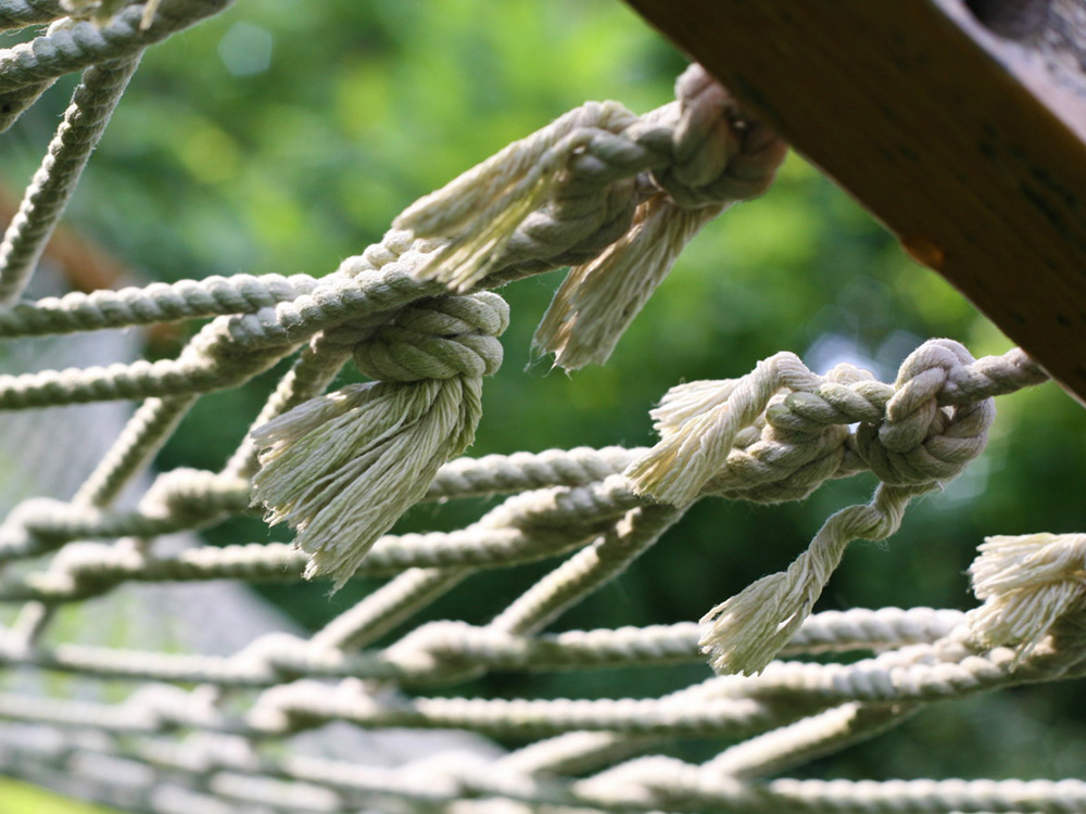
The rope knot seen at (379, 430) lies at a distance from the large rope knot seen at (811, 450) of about thirteen centimetres.
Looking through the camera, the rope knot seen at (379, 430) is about forty-eight centimetres away.
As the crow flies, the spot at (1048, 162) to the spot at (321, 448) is twenty-two centimetres.
